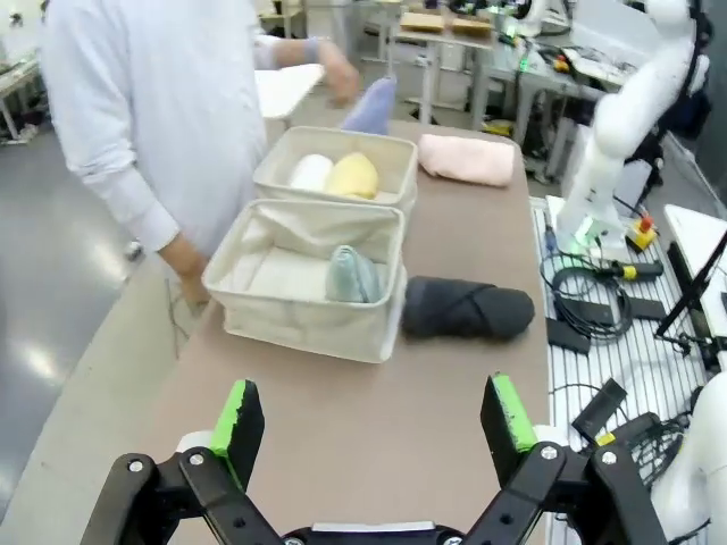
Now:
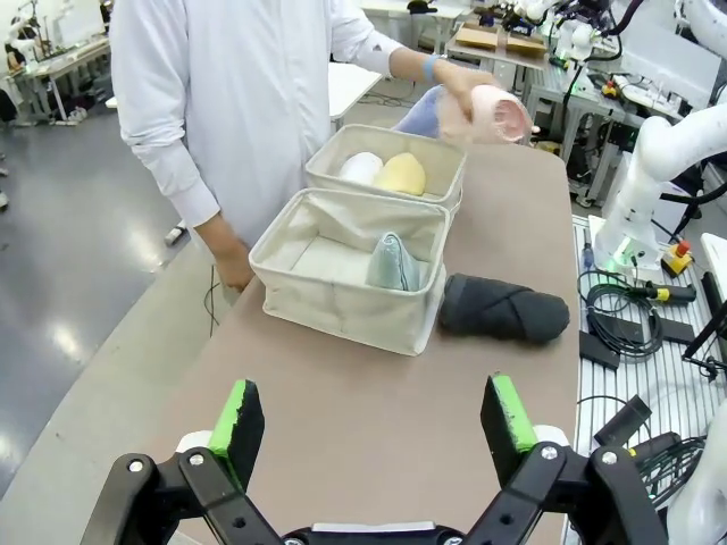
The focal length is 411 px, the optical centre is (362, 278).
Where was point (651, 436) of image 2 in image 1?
[629, 418]
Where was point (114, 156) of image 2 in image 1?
[67, 171]
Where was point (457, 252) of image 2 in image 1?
[415, 250]
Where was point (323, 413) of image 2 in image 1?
[294, 431]
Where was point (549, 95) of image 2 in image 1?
[499, 74]
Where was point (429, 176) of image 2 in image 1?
[381, 173]
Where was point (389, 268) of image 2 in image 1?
[346, 283]
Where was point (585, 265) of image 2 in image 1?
[548, 248]
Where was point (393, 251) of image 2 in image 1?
[348, 266]
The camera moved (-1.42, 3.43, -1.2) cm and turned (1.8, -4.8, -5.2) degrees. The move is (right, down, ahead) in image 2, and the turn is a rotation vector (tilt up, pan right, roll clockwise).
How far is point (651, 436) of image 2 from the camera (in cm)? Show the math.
Match in image 1: (629, 418)
Lens distortion: too large to triangulate
Depth by eye ≈ 64.6 cm
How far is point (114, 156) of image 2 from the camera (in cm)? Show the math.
Match in image 1: (67, 171)
Lens distortion: too large to triangulate
Depth by eye ≈ 291.5 cm
